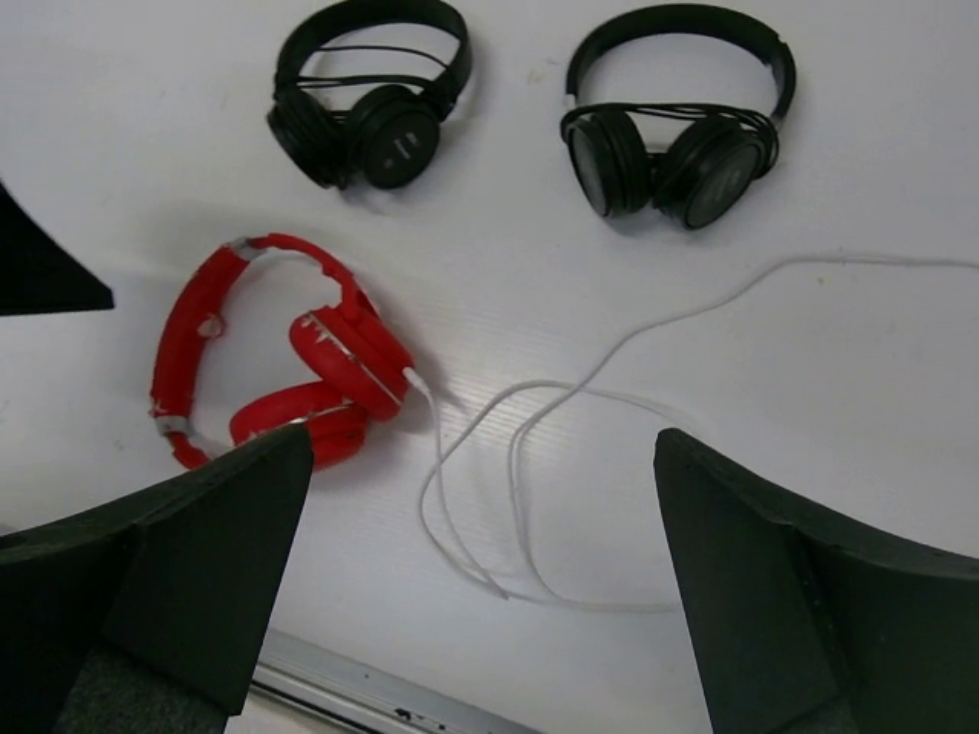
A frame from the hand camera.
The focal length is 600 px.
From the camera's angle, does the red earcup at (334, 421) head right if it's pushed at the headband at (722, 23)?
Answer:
yes
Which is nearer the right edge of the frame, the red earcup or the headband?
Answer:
the headband
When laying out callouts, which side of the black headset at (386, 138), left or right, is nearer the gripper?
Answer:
right
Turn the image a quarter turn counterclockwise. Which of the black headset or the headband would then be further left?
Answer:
the headband
